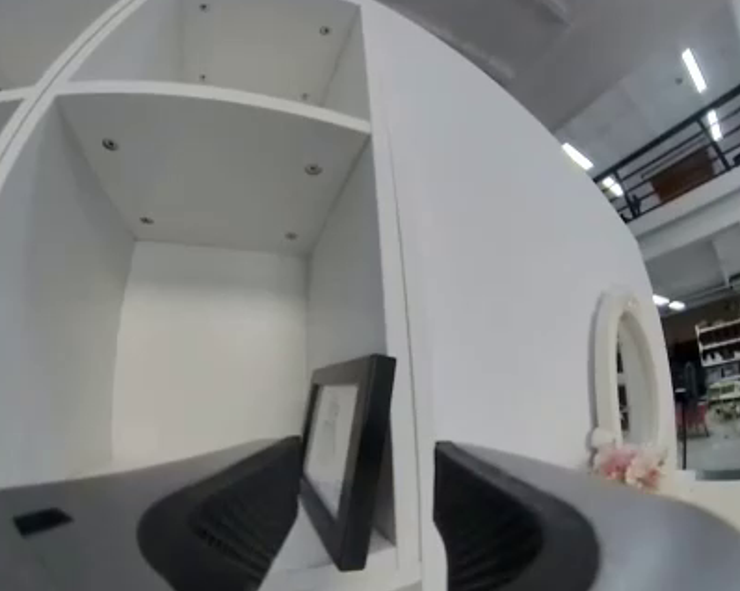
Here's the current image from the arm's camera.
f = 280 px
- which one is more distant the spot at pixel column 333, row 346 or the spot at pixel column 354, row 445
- The spot at pixel column 333, row 346.
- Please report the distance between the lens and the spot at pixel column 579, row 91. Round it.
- 276 cm.
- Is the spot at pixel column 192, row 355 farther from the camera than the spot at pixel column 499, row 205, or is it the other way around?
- The spot at pixel column 499, row 205.
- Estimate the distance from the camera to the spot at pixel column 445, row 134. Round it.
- 68 cm.
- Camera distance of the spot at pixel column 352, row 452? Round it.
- 14 cm.
